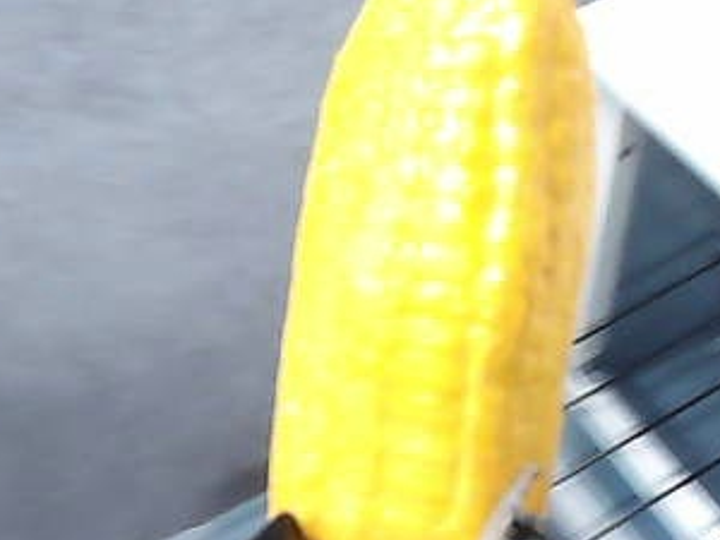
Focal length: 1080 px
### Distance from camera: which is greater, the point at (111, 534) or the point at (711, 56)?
the point at (111, 534)

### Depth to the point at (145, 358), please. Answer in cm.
49.9 cm

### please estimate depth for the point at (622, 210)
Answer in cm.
36.0 cm

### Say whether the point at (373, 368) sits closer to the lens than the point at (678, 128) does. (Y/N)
Y

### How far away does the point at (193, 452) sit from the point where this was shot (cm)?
46.4 cm

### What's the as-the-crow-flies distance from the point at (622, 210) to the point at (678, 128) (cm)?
6.8 cm

